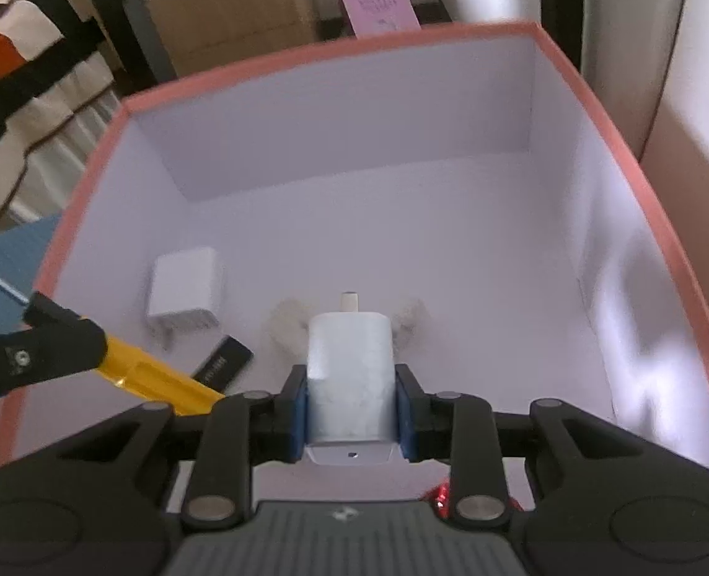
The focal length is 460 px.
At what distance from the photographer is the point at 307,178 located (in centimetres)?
36.5

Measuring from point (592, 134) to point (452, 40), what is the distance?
0.114m

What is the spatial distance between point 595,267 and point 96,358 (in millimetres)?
256

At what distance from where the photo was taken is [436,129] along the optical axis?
1.066ft

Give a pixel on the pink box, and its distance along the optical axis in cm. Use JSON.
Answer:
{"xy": [328, 47], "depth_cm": 27.5}

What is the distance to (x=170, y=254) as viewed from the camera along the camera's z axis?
0.312m

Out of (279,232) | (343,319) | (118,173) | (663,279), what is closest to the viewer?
(343,319)

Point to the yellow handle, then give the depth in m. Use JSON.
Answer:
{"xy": [154, 376], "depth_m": 0.176}

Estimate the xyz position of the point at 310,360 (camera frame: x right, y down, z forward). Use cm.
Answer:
(-1.3, 2.1, 12.9)

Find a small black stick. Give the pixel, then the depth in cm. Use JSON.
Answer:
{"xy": [224, 363], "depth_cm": 28.0}

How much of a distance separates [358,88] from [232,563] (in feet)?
0.990

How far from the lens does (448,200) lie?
32.8 cm

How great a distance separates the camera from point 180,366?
0.292m

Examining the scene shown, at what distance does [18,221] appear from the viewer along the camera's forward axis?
58.5 cm

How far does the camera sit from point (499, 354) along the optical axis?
26.1 cm

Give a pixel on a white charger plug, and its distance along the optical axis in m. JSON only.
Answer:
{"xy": [351, 372], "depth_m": 0.124}

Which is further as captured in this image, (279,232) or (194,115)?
(279,232)

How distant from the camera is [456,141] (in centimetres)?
33.5

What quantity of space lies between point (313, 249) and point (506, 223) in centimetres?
13.8

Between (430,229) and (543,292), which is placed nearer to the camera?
(543,292)

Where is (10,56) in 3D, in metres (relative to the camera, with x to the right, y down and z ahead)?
(-0.602, -0.398, 0.558)
